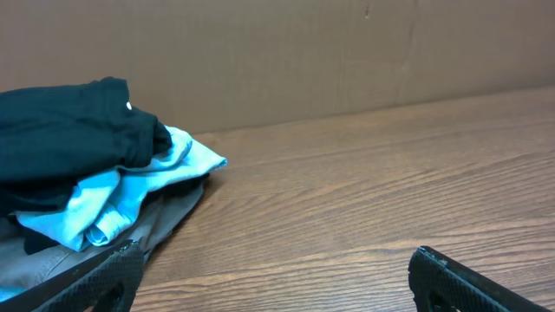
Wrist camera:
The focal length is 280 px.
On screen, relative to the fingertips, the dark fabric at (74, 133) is higher.
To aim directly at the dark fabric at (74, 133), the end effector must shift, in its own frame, down.
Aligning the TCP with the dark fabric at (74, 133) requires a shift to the left.
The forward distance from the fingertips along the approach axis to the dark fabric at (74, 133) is 0.184 meters.
